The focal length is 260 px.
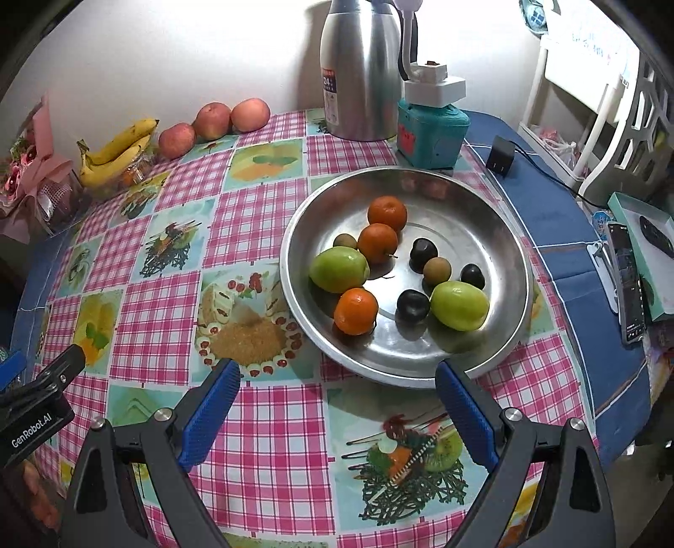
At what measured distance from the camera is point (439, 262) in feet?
0.694

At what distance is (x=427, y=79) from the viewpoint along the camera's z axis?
0.674 ft

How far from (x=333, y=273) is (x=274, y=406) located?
117 mm

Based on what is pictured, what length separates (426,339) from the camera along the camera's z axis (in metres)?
0.206

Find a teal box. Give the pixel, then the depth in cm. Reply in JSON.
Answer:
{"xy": [432, 131], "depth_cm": 25.3}

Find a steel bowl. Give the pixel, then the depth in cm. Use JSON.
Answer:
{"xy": [476, 202], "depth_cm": 24.3}

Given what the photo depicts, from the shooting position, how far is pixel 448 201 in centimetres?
26.3

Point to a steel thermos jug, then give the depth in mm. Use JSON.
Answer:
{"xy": [362, 72], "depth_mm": 259}

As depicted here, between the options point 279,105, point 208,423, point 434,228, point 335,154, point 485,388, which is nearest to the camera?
point 208,423

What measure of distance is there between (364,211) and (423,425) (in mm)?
219

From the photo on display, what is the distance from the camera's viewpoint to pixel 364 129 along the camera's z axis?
340mm

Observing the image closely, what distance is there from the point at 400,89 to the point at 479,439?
1.385ft

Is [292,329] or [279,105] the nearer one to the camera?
[292,329]

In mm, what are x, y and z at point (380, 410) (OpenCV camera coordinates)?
(33, 91, 178)

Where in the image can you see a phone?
[628, 278]

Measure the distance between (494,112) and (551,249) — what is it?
1.423 feet

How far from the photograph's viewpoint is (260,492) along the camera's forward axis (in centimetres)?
14.5

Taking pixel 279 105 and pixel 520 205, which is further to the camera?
pixel 279 105

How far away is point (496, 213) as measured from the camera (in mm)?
228

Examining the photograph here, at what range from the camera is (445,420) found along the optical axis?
167mm

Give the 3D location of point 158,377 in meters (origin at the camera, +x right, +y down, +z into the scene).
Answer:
(-0.174, 0.086, 0.199)
